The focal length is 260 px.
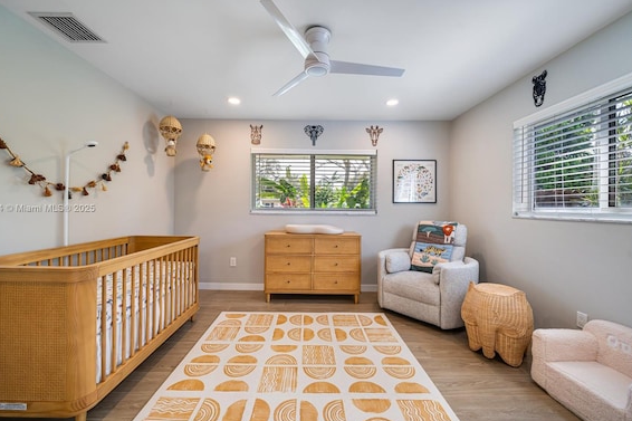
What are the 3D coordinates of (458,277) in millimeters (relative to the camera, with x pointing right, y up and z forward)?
(1329, -628, 2469)

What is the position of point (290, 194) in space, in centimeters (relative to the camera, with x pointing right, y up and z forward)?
(-37, 22, 367)

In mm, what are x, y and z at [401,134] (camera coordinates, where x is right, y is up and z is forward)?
(1178, 1056, 3622)

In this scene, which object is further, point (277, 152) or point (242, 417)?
point (277, 152)

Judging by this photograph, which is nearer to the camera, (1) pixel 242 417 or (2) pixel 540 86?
(1) pixel 242 417

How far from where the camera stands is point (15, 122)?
1626 millimetres

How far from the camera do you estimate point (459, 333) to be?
2.48 meters

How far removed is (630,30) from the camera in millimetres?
1636

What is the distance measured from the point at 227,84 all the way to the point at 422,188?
2768mm

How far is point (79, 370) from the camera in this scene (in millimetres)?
1265

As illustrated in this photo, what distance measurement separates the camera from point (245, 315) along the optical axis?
2723 mm

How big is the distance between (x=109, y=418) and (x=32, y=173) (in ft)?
5.44

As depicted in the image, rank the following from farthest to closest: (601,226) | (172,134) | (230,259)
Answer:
1. (230,259)
2. (172,134)
3. (601,226)

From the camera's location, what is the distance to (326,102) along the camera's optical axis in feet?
9.73

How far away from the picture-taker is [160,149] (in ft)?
10.4

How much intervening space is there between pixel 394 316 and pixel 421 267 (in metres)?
0.63

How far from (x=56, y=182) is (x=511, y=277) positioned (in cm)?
401

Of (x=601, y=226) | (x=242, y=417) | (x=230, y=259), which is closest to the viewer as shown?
(x=242, y=417)

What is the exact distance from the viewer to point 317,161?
12.0 ft

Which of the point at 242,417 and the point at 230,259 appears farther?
the point at 230,259

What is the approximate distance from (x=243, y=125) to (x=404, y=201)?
2.47 m

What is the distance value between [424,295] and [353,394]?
4.20 feet

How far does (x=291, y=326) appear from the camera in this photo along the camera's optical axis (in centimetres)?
250
